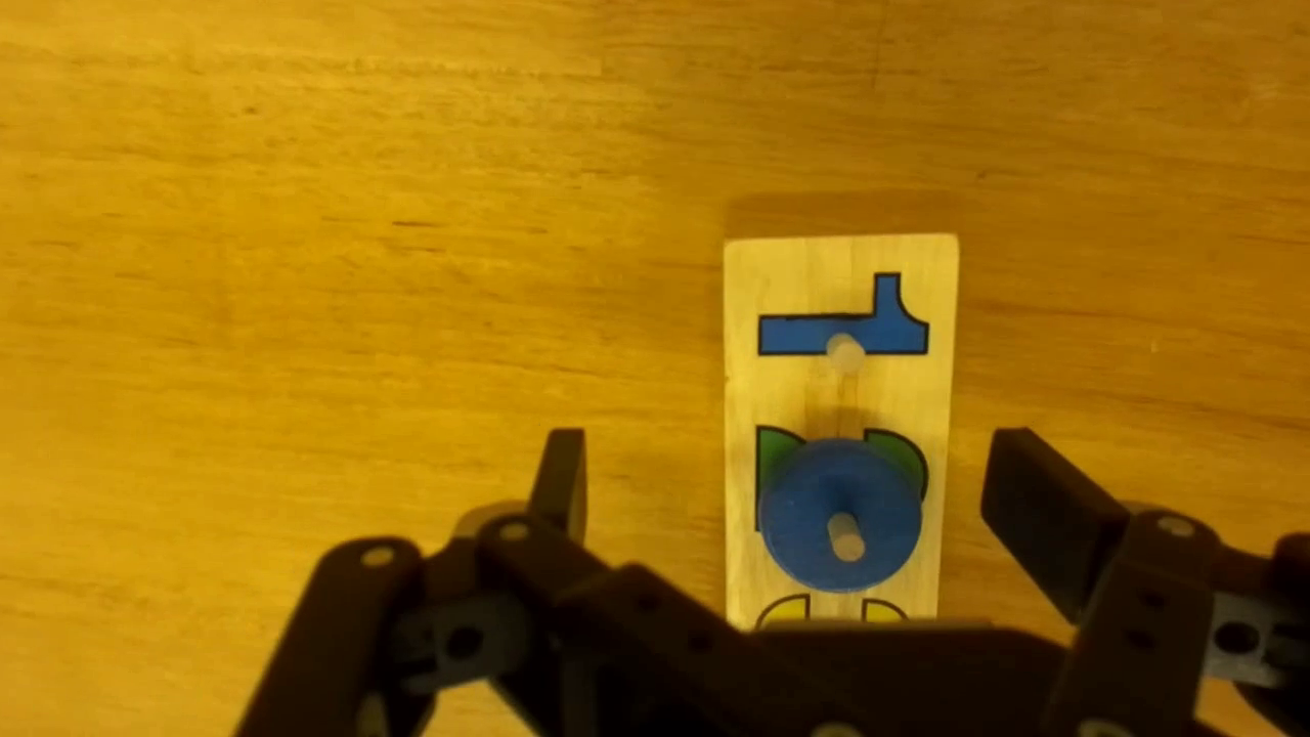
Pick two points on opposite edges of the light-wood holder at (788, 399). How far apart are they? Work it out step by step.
True size ≈ 5.5 cm
Edge pixels: (725, 430), (949, 430)
Size in the image = 949 - 725 = 224 px
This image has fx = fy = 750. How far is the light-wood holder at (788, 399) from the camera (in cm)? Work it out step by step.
Distance from the camera = focal length × true size / size in the image = 750 × 5.5 / 224 = 18.4 cm
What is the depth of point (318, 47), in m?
0.183
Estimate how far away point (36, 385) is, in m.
0.212
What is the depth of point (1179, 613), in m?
0.090
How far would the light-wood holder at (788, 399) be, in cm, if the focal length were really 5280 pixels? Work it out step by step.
Distance from the camera = focal length × true size / size in the image = 5280 × 5.5 / 224 = 129.6 cm
